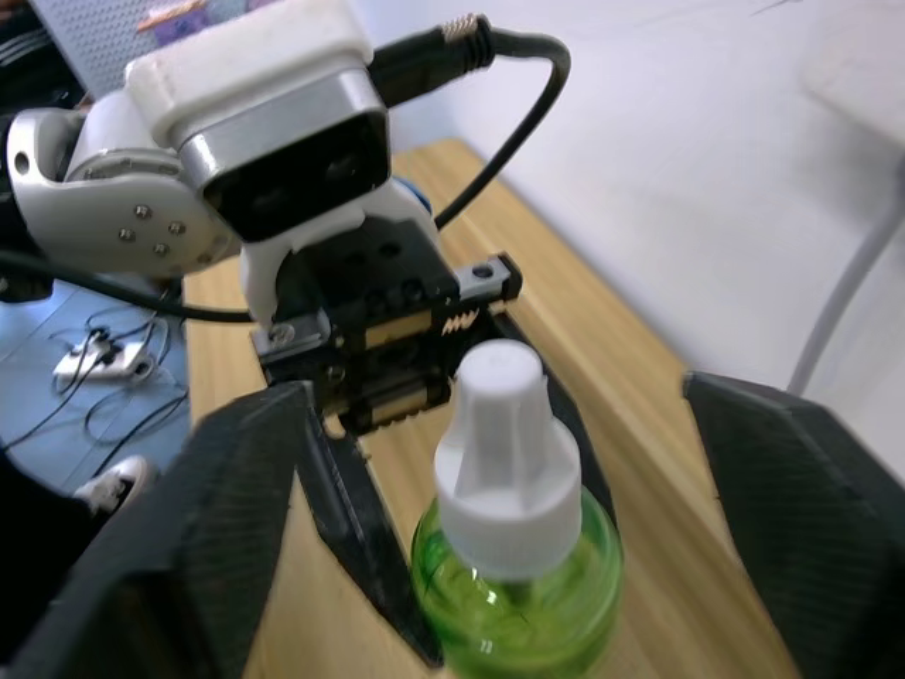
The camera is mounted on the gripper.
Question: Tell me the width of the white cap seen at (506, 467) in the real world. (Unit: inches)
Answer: approx. 1.0 in

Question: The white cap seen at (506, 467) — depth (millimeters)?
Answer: approx. 92 mm

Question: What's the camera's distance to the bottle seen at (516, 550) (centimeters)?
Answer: approx. 9.8 cm

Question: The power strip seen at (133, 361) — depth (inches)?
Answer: approx. 52.7 in

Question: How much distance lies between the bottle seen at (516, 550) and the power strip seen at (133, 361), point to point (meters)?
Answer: approx. 1.472 m

